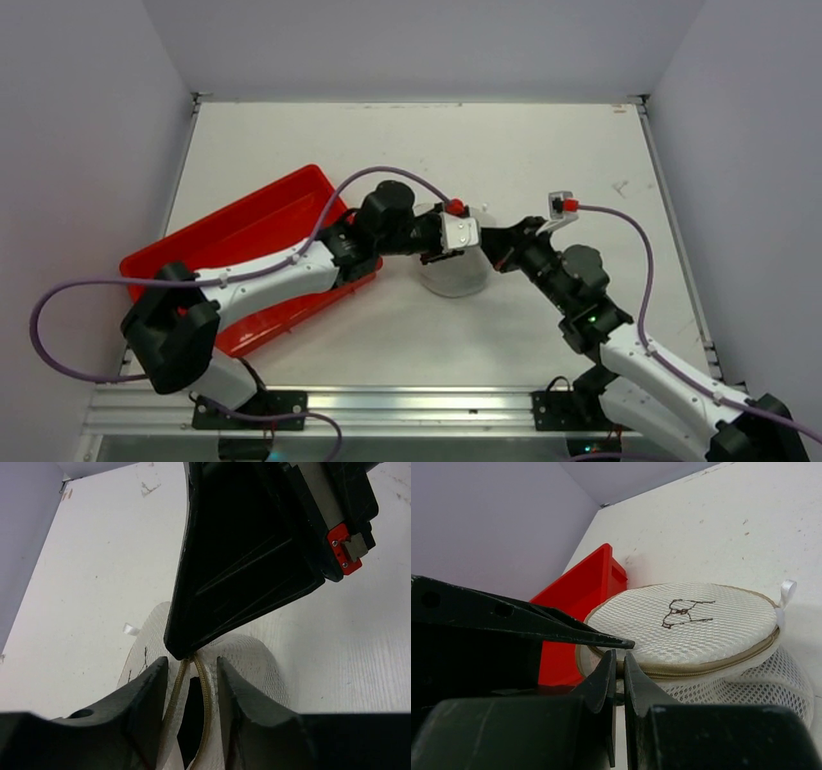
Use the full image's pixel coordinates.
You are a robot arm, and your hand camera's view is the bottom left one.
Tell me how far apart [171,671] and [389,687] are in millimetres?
243

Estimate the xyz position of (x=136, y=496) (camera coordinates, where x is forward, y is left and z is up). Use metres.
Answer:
(0.513, 0.151, 0.251)

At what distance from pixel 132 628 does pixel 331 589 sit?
11.48 inches

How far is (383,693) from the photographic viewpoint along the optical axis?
258 mm

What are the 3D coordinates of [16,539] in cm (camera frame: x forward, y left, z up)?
(54.5, 42.6, 17.2)

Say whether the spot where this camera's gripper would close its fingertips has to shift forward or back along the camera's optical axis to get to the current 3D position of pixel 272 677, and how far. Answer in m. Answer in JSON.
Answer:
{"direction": "forward", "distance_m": 0.146}

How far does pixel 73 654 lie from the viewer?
1.374ft

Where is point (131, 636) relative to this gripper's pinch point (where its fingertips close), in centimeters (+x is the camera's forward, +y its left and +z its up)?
(24.4, 11.5, -0.4)

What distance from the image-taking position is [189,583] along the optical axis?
11.5 centimetres

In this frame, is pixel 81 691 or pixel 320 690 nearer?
pixel 320 690

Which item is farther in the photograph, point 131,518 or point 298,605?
point 131,518

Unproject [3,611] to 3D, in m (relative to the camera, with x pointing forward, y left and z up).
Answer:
(0.515, 0.429, 0.013)

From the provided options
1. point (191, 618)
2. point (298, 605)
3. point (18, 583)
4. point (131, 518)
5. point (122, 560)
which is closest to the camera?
point (191, 618)

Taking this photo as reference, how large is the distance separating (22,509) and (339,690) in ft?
2.333

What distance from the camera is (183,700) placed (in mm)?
136

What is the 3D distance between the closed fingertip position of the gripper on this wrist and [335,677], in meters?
0.202

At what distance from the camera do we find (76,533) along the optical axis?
537 millimetres

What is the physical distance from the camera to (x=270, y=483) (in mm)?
88

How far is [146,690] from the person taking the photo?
0.093 m

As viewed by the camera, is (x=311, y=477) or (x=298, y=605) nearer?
(x=311, y=477)

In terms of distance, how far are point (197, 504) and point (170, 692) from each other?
9.5cm

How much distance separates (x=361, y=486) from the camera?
83 mm

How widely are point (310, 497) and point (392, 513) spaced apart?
1.069 ft

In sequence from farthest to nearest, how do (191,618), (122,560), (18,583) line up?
(18,583) → (122,560) → (191,618)

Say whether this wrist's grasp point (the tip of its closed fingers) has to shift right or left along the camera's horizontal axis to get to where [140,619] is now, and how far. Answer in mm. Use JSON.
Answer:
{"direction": "left", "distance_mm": 103}

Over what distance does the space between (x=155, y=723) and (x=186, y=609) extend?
52mm

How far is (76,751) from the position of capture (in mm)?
43
